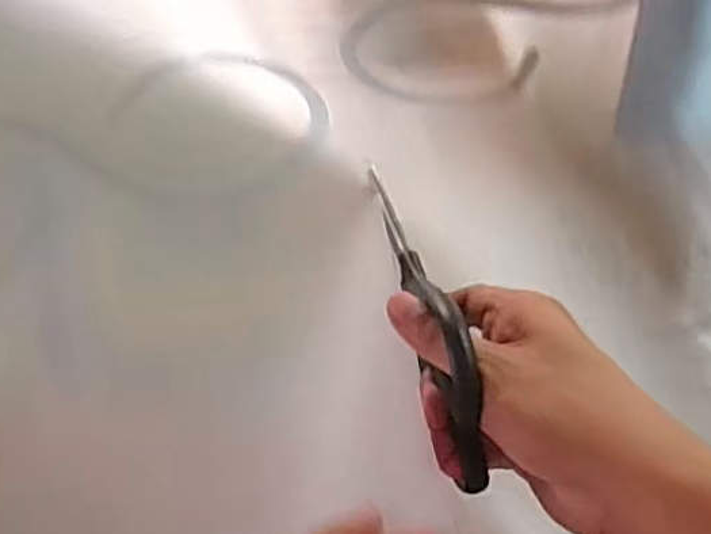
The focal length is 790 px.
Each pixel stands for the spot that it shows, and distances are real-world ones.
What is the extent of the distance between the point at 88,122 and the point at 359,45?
0.190 m

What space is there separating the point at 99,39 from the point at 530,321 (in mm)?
383

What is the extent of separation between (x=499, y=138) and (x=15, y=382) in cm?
31.9

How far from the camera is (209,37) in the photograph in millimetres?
544

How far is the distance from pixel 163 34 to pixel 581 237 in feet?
1.038

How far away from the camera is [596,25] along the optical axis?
1.630 feet

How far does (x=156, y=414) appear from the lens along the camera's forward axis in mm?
406

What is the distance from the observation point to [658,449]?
265 millimetres

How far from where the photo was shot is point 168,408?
1.330ft

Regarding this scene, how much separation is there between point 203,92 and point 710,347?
0.335 meters

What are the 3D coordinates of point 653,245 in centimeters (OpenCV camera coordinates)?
(16.6, -1.2, 45.0)

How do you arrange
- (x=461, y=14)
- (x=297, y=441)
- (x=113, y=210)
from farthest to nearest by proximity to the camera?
(x=461, y=14), (x=113, y=210), (x=297, y=441)

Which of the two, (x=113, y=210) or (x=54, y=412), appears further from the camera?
(x=113, y=210)

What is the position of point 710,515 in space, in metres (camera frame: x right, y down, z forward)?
(0.112, 0.079, 0.255)

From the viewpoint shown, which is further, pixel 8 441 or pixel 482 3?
pixel 482 3

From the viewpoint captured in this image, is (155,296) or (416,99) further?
(416,99)

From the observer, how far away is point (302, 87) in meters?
0.507

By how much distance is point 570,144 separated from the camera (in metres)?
0.496

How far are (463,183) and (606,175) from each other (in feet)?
0.283

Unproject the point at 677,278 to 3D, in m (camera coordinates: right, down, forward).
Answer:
(0.176, 0.006, 0.440)

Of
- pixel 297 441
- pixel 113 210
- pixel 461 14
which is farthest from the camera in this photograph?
pixel 461 14

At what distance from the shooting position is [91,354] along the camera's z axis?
0.429m

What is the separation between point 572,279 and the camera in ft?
1.422
